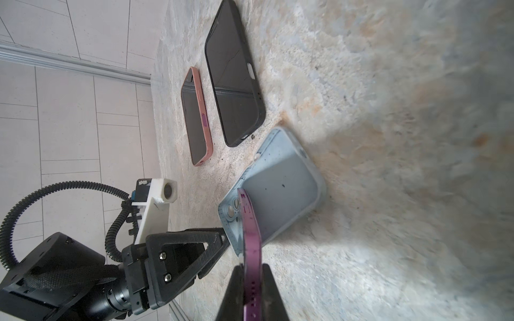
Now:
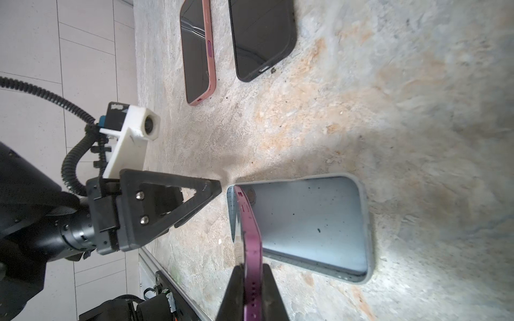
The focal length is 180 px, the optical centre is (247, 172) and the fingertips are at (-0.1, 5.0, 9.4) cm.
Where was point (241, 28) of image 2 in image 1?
[223, 104]
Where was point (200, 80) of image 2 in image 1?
[201, 145]
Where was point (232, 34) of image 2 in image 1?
[217, 109]
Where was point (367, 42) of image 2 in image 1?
[318, 114]
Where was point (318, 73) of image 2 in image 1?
[287, 139]
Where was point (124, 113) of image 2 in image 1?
[148, 186]
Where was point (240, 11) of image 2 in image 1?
[221, 91]
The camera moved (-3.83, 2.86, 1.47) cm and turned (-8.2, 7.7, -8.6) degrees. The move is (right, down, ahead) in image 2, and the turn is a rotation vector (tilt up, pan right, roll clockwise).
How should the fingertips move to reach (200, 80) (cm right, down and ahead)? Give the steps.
Match in image 1: (201, 145)
Lens distortion: small, but non-square pixels can throw off triangulation
Depth ≈ 26.0 cm
Right of the camera ≈ -6.8 cm
Down from the camera ≈ -12.4 cm
From the fingertips = (right, down, depth) − fingertips = (-6.8, -12.4, 26.0) − (-0.1, 5.0, 9.4) = (-6.7, -17.4, 16.6) cm
Between the fingers? no
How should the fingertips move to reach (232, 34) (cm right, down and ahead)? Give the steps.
Match in image 1: (217, 109)
Lens distortion: small, but non-square pixels can throw off triangulation
Depth ≈ 20.5 cm
Right of the camera ≈ -1.8 cm
Down from the camera ≈ -14.8 cm
From the fingertips = (right, down, depth) − fingertips = (-1.8, -14.8, 20.5) − (-0.1, 5.0, 9.4) = (-1.7, -19.8, 11.1) cm
Between the fingers? no
